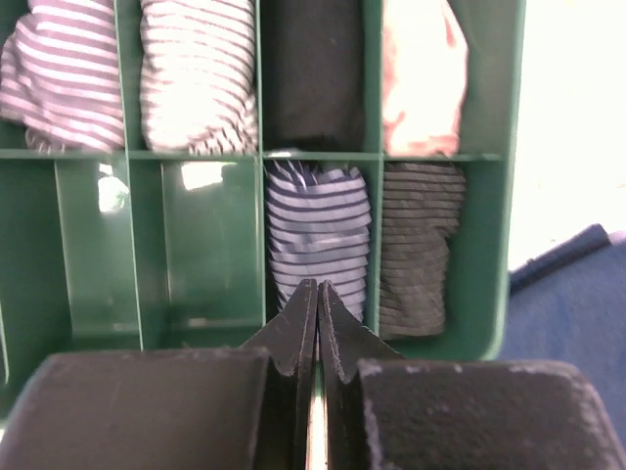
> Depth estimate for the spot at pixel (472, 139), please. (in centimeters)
Estimated at 21 centimeters.
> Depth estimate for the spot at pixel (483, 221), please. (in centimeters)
Estimated at 20 centimeters.
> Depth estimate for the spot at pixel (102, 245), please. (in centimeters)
Estimated at 23 centimeters.
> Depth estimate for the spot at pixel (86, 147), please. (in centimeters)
Estimated at 17 centimeters.
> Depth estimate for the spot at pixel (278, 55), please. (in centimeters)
Estimated at 19 centimeters.
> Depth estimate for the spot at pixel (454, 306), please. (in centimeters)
Estimated at 23 centimeters.
